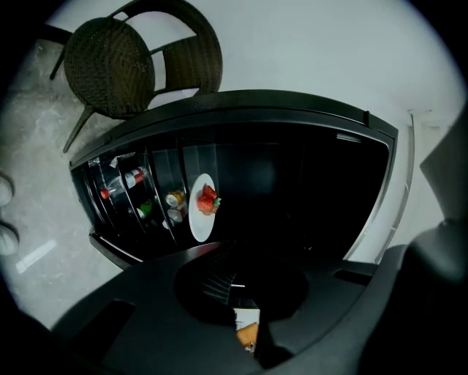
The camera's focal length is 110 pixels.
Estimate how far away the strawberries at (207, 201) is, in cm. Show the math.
True span ≈ 5.7 cm
Endpoints: (202, 213), (214, 190)
Span in pixels = sqrt((214 - 202)^2 + (213 - 190)^2) = 26 px
Depth = focal length * true span / span in pixels = 110 * 5.7 / 26 = 24.1 cm
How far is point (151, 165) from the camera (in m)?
0.18
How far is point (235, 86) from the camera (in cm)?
39.7
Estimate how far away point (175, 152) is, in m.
0.41
